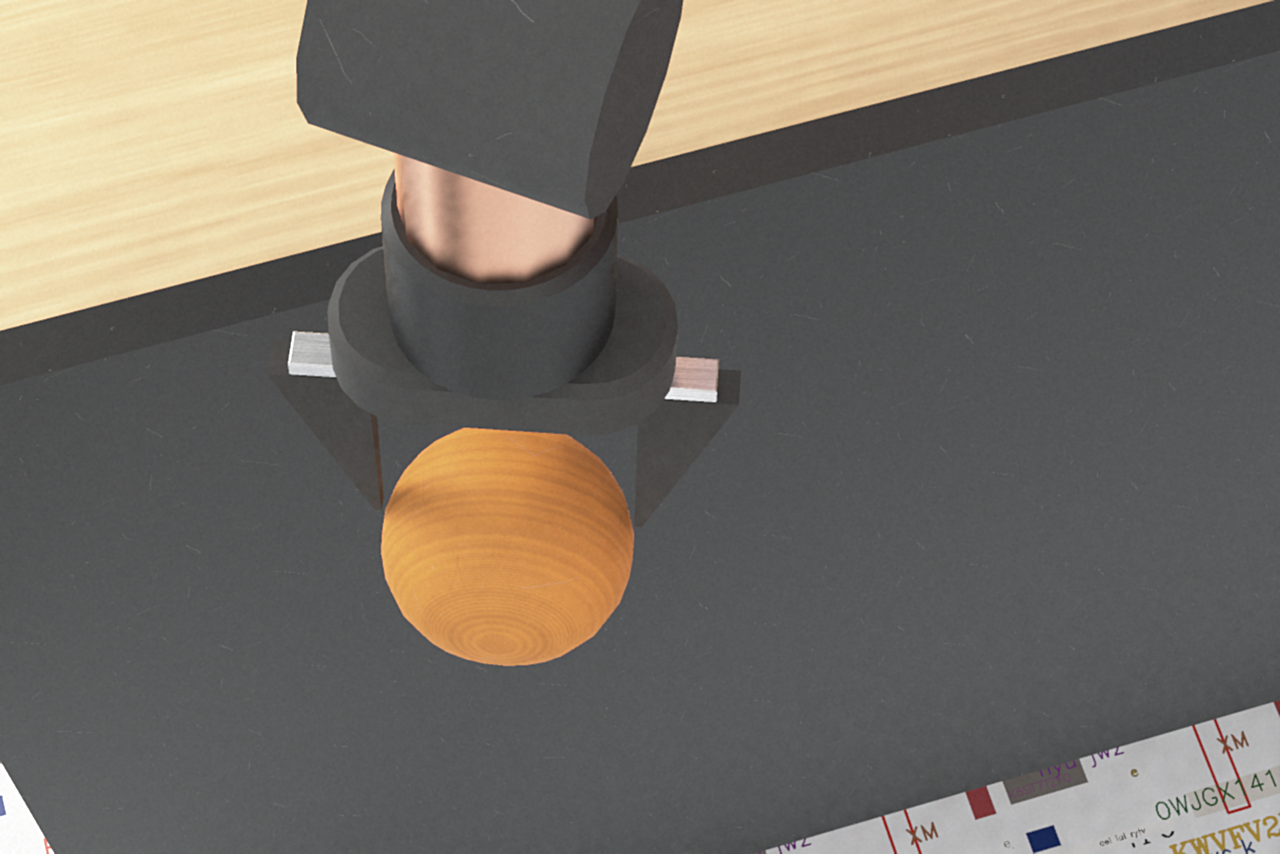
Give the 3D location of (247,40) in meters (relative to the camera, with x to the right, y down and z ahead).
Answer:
(-0.161, -0.158, 1.215)

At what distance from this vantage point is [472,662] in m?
1.32

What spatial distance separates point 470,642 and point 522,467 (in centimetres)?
6.0

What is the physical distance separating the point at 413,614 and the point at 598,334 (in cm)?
14.8

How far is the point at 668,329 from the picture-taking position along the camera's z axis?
2.833ft

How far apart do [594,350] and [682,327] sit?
0.24 metres

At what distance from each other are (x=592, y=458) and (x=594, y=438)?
0.644ft

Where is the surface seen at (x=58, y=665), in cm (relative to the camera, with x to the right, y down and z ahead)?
(-23.4, 9.6, 119.2)

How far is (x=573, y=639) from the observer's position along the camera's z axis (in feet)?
3.12

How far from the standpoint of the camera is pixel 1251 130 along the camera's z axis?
108.2cm

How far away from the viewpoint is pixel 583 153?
0.73 m

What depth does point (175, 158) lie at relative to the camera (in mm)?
1191

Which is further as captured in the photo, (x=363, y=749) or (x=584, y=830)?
(x=584, y=830)

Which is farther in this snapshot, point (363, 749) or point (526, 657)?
point (363, 749)

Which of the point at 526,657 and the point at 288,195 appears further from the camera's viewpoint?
the point at 288,195

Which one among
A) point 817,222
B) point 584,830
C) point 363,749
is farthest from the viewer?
point 584,830

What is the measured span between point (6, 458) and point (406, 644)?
29.8cm

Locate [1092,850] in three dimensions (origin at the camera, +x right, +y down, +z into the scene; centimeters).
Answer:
(26.5, 24.8, 173.4)

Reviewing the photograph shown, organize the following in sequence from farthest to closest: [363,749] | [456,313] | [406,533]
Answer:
[363,749] > [406,533] > [456,313]

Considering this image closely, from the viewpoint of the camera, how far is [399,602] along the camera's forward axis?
3.125ft

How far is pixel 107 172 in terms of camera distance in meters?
1.19

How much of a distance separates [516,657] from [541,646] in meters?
0.01

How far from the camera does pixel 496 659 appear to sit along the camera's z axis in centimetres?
95.4
